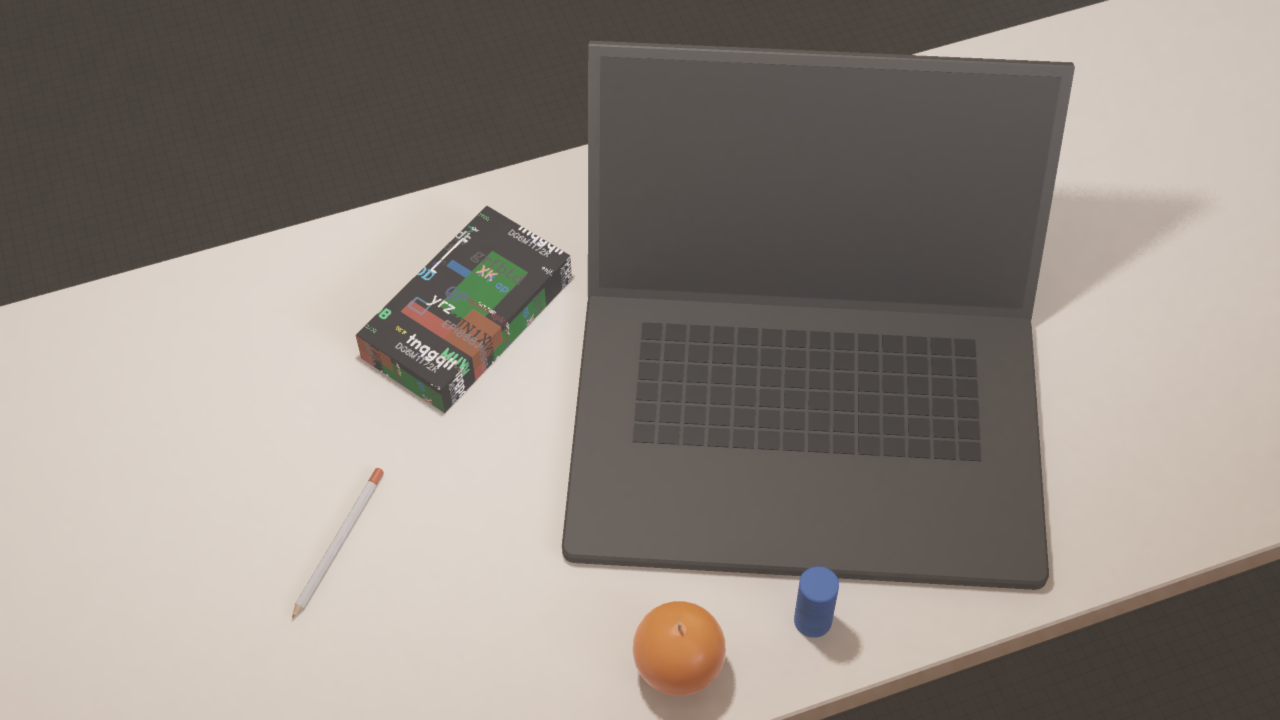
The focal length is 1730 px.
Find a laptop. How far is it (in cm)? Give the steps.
Pixel: (814, 313)
Endpoints: (804, 571), (831, 51)
Apparent size = sqrt((831 - 804)^2 + (571 - 51)^2) = 521 px
Real size ≈ 37.9 cm
Depth = focal length * real size / apparent size = 1730 * 37.9 / 521 = 125.8 cm
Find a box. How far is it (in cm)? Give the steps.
Pixel: (464, 308)
Endpoints: (394, 380), (533, 233)
Apparent size = sqrt((533 - 394)^2 + (380 - 233)^2) = 202 px
Real size ≈ 16.6 cm
Depth = focal length * real size / apparent size = 1730 * 16.6 / 202 = 142.2 cm
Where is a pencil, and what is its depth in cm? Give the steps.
Pixel: (337, 541)
Endpoints: (292, 617), (380, 468)
Apparent size = sqrt((380 - 292)^2 + (617 - 468)^2) = 173 px
Real size ≈ 13.1 cm
Depth = focal length * real size / apparent size = 1730 * 13.1 / 173 = 131.0 cm
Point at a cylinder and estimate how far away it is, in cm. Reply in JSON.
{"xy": [816, 601], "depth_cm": 119.0}
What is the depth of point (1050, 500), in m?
1.299
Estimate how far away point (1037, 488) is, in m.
1.291
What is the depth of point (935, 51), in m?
1.557
